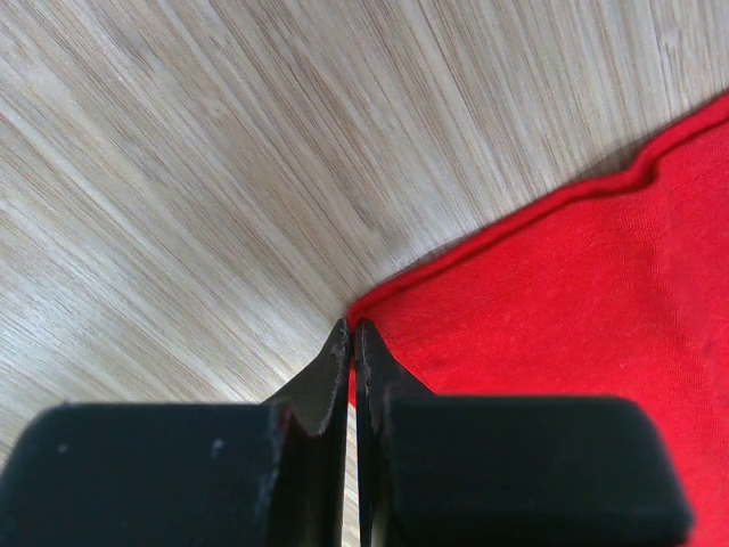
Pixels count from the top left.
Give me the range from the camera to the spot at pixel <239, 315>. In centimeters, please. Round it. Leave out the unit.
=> 14
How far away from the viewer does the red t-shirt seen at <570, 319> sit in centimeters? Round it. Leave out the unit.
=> 16
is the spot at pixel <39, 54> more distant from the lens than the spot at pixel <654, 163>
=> No.
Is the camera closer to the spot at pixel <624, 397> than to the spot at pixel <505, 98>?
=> No.
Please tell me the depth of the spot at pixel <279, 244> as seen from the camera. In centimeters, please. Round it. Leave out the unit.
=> 13
